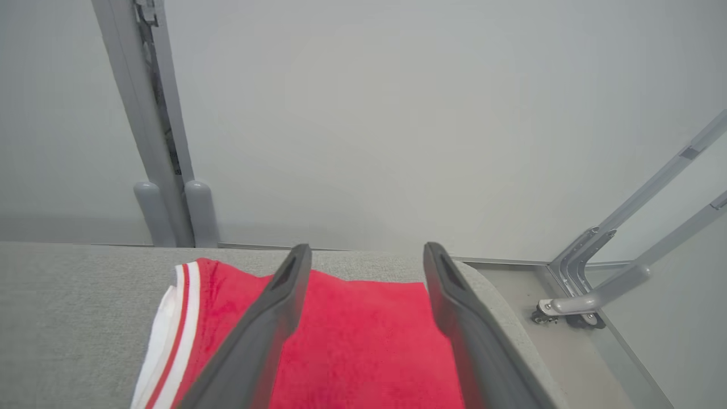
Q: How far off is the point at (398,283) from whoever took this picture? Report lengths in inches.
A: 10.6 inches
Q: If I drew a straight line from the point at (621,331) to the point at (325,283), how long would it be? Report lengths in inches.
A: 35.2 inches
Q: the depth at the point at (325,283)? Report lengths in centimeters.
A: 22.3 centimeters
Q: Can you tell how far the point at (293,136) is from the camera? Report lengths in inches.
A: 17.2 inches
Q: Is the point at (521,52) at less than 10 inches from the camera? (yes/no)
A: no
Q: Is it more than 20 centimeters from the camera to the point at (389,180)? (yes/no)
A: yes
